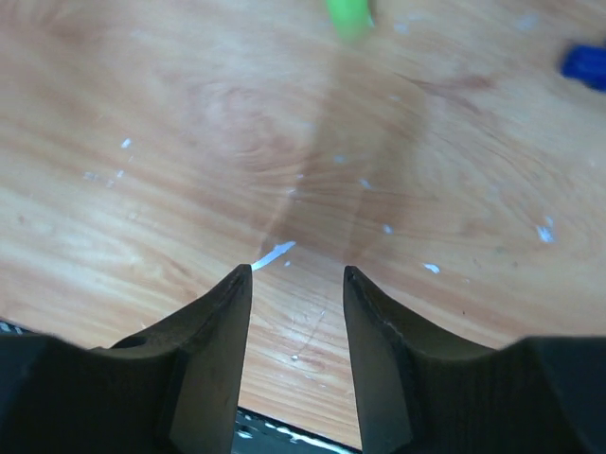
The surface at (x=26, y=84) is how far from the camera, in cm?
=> 13.9 cm.
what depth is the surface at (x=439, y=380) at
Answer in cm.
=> 5.9 cm.
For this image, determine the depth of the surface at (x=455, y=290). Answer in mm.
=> 156 mm.
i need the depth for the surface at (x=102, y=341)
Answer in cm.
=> 20.8 cm.
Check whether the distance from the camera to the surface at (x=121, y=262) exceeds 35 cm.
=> No.
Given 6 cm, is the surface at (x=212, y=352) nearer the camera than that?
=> No.
